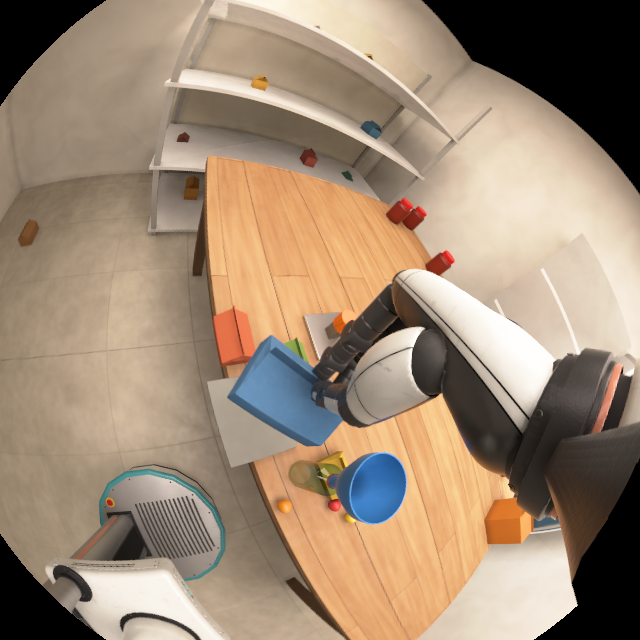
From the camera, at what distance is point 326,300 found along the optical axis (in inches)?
30.63

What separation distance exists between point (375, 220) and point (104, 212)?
2.270 metres

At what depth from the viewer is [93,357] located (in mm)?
903

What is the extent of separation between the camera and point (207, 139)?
4.426 ft

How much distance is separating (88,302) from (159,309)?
0.561 m

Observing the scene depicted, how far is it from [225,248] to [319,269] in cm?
34.3

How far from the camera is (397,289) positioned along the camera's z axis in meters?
0.147

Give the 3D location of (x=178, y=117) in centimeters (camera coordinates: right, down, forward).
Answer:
(-126.7, -181.4, 122.5)

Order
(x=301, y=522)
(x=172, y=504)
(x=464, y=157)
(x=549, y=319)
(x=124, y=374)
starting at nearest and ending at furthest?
(x=301, y=522) → (x=172, y=504) → (x=124, y=374) → (x=549, y=319) → (x=464, y=157)

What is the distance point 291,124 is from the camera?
5.772 feet

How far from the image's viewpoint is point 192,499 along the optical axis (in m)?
0.713

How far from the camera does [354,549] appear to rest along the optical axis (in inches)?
16.06

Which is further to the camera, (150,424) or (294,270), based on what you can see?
(150,424)

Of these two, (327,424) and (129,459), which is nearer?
(327,424)

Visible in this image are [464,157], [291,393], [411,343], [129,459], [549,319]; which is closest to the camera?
[411,343]

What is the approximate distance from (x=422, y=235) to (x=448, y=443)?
222.4cm

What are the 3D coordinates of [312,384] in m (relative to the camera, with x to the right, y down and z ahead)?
(-0.008, 0.067, 0.236)

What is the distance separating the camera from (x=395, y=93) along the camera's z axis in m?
1.267

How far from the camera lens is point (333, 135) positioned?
201.1cm

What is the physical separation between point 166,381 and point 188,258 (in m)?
0.945

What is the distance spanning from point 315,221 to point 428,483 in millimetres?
1164

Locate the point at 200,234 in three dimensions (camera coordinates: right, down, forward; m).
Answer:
(-0.716, -0.512, 1.199)

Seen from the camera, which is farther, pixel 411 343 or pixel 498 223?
pixel 498 223
